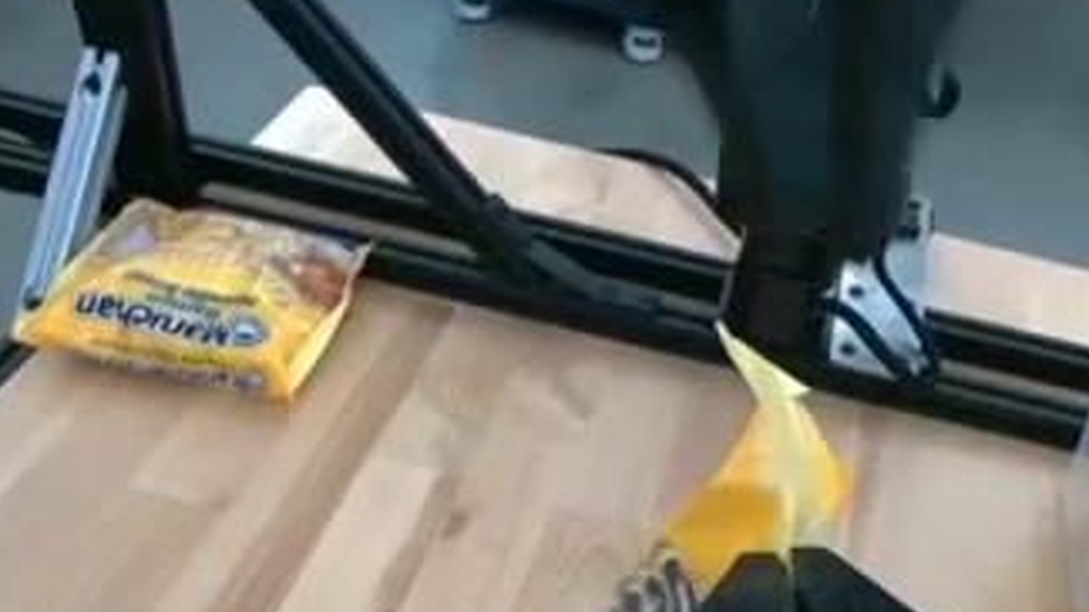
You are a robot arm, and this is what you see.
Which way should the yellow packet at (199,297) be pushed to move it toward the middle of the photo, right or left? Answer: right
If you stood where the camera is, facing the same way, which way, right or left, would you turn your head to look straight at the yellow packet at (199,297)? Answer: left
